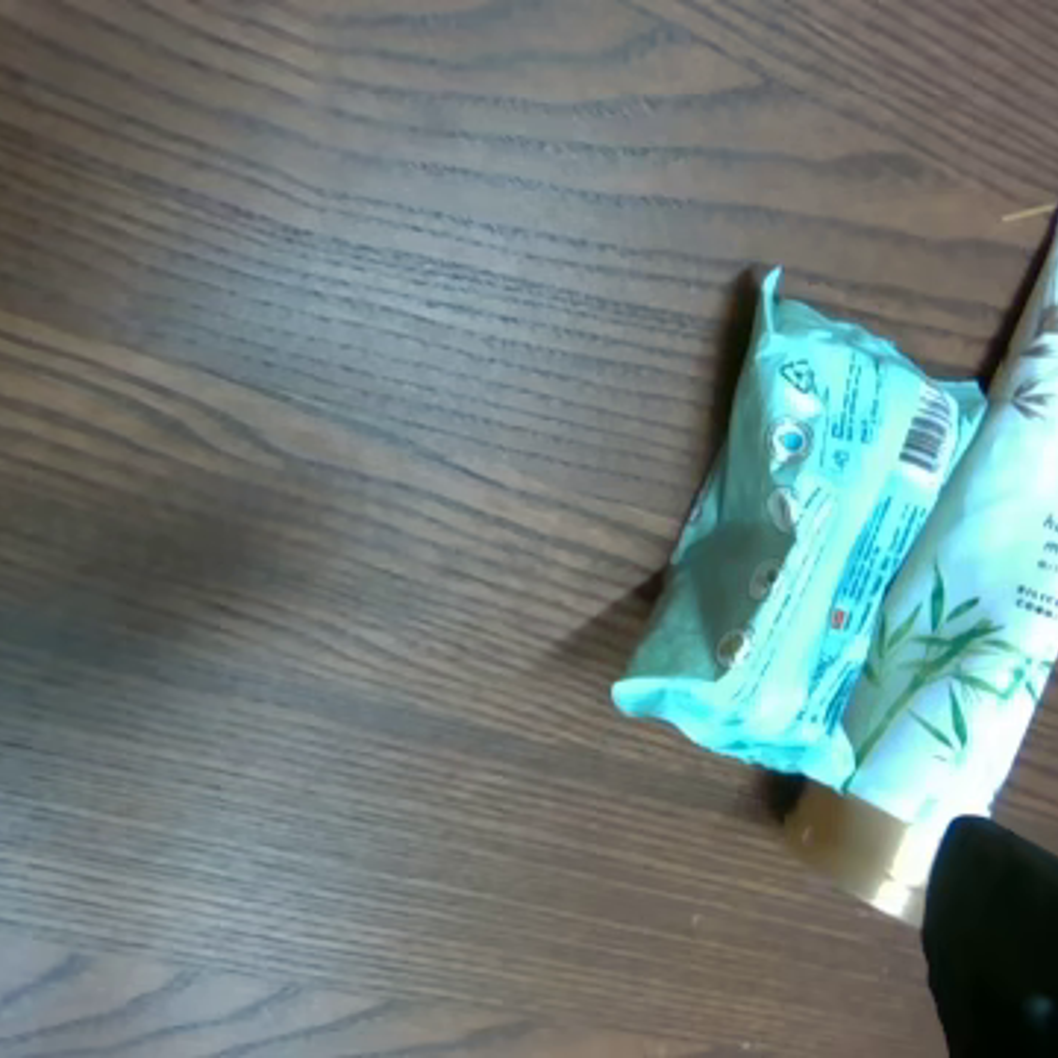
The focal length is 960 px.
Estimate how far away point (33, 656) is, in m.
0.240
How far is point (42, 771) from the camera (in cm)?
24.7
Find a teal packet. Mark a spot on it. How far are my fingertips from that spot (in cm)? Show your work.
Where the fingertips would meet: at (403, 870), depth ≈ 9.5 cm
Teal packet: at (850, 430), depth ≈ 24.6 cm
Ahead = object depth - fingertip depth = 24.6 - 9.5 = 15.1 cm
Right of the fingertips ≈ 11.4 cm
Down from the fingertips ≈ -6.0 cm
Total distance = sqrt(ahead^2 + right^2 + down^2) = sqrt(15.1^2 + 11.4^2 + (-6.0)^2) = 19.8 cm
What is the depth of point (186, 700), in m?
0.251
